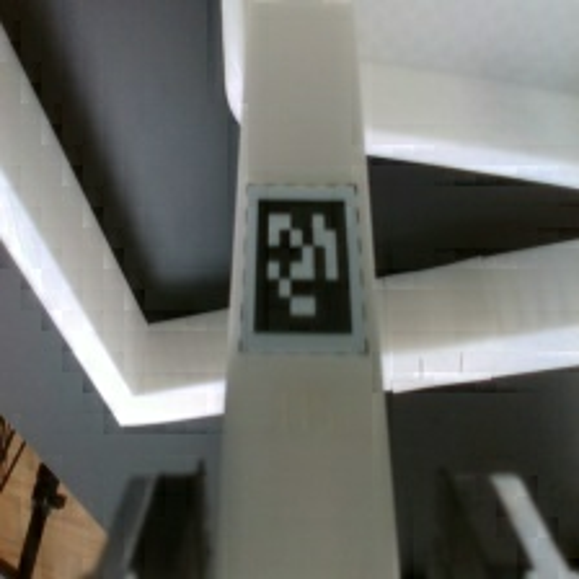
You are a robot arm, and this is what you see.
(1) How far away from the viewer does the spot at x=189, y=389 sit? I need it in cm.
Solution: Around 24.1 cm.
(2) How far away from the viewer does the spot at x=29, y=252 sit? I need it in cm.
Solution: Around 19.5 cm.
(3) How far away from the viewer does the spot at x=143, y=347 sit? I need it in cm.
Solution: Around 25.8 cm.
